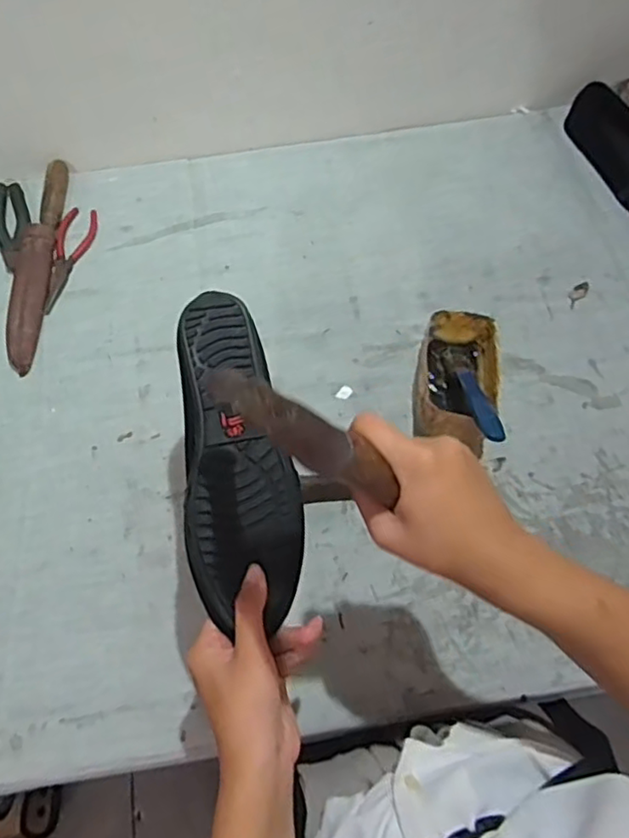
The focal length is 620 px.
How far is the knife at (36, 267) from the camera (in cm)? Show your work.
Opposite edges: (69, 169), (11, 367)
Real span parallel to the image plane ≈ 25.7 cm
Span in the image = √((69 − 11)² + (367 − 169)²) = 206 px
Distance = focal length × real span / span in the image = 620 × 25.7 / 206 = 77.3 cm
